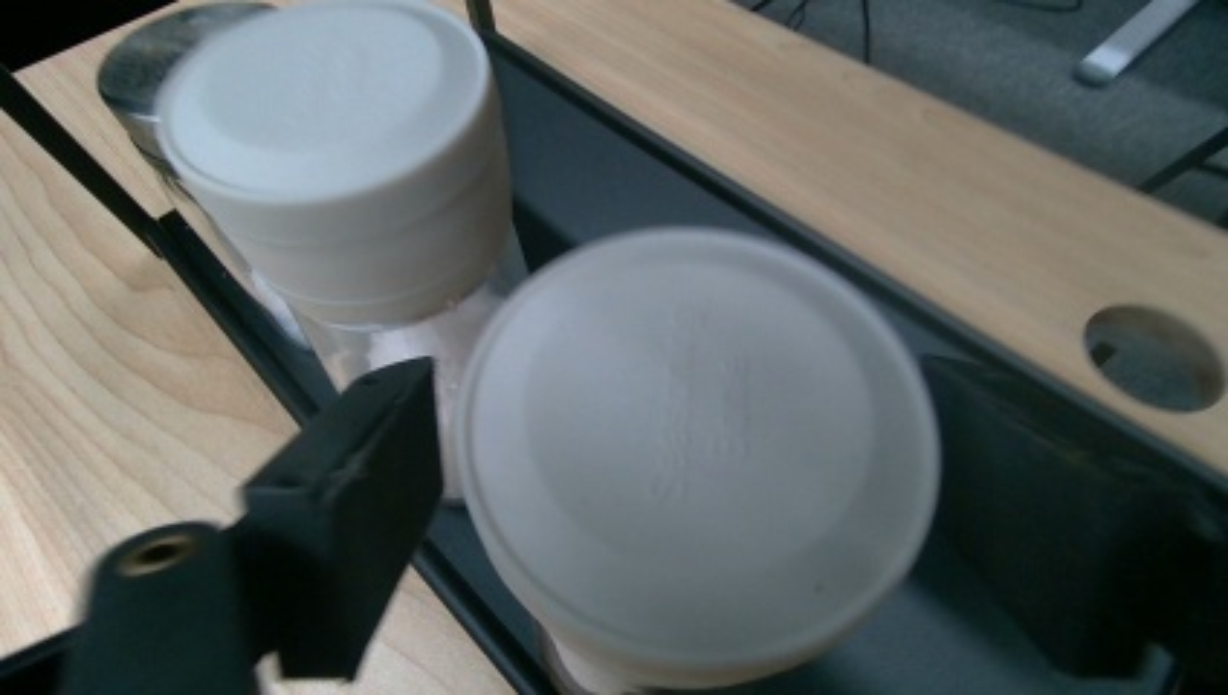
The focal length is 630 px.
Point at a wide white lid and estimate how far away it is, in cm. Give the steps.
Position in the image: (696, 435)
Edges: (526, 284), (860, 618)
Span in the image = sqrt((860 - 526)^2 + (618 - 284)^2) = 472 px
True span ≈ 5.6 cm
Distance from the camera = focal length * true span / span in the image = 630 * 5.6 / 472 = 7.5 cm
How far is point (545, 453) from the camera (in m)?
0.073
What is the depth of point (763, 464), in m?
0.072
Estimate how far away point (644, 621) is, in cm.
6.5
